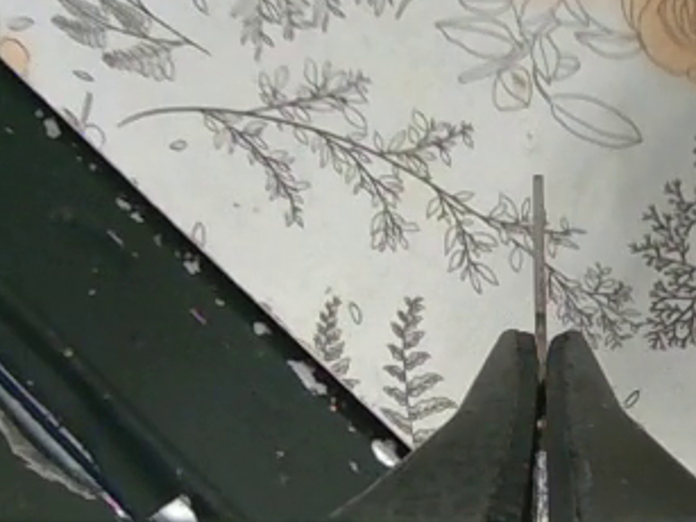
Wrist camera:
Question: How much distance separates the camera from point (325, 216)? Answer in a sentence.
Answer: I'd say 22.8cm.

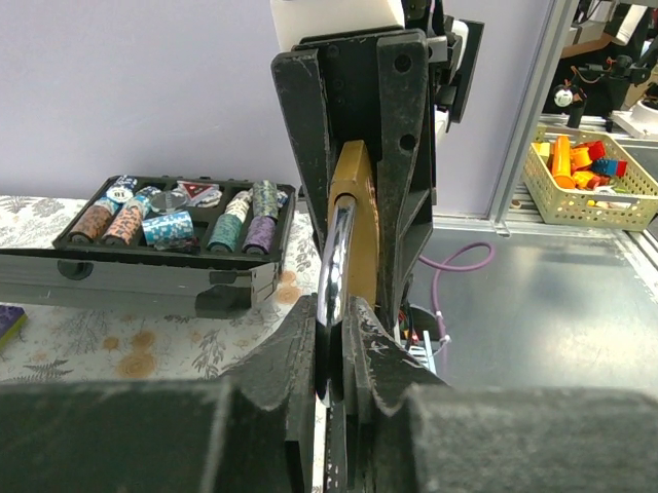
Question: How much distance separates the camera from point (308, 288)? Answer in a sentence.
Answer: I'd say 66.6cm.

